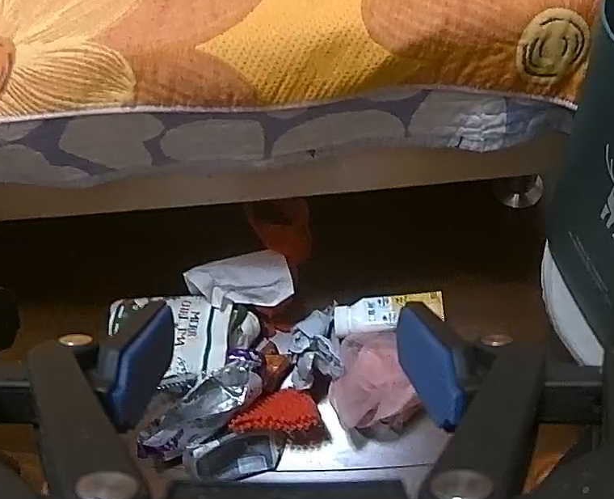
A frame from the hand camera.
Identify whichever of point (15, 41) and point (498, 208) lies farther from the camera.
Point (498, 208).

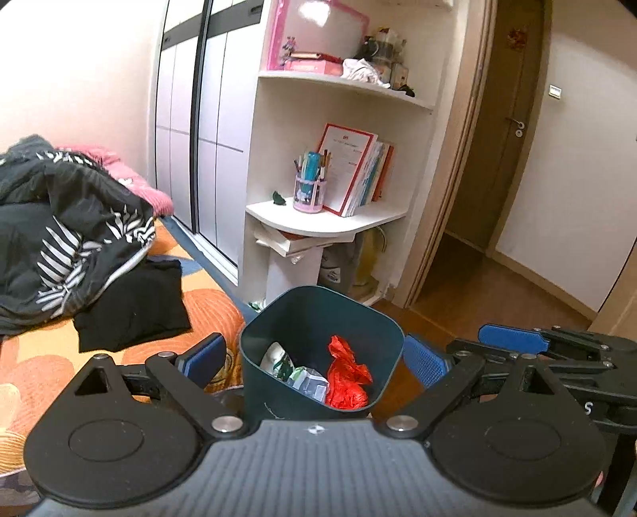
Identify whichever of the orange sheet at (207, 302) and the doorway at (498, 199) lies farther from the camera.
The doorway.

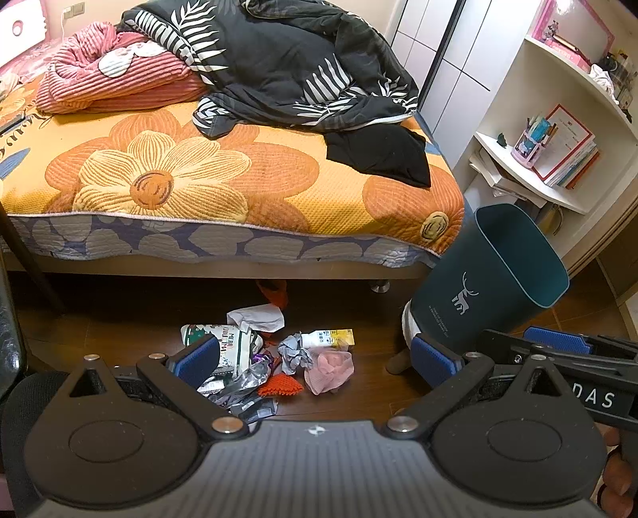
Identify whichever of the bed at (239, 175) and point (238, 113) lies farther from the camera.
Point (238, 113).

